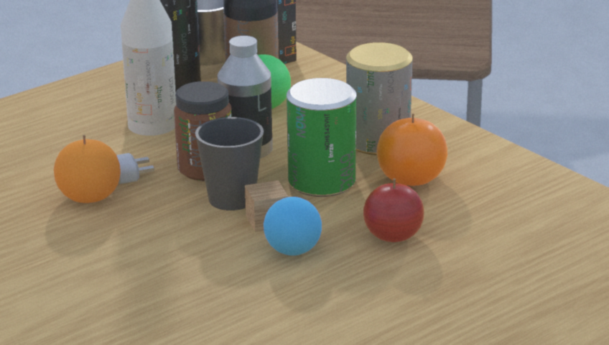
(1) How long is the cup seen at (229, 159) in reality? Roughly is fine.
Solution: 0.1 metres.
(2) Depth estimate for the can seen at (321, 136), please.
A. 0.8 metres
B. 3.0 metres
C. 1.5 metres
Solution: C.
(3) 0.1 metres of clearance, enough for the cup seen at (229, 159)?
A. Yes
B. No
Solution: A.
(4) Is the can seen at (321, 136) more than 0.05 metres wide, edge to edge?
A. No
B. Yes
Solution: B.
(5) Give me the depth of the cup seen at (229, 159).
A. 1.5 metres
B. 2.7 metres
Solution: A.
